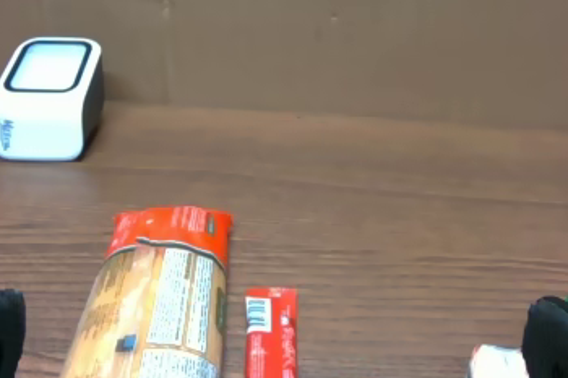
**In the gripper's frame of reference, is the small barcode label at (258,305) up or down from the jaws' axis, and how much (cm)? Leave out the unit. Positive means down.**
17.4

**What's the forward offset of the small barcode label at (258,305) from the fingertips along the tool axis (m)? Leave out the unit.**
0.188

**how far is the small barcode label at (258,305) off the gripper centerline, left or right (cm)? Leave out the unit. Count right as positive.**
-1.1

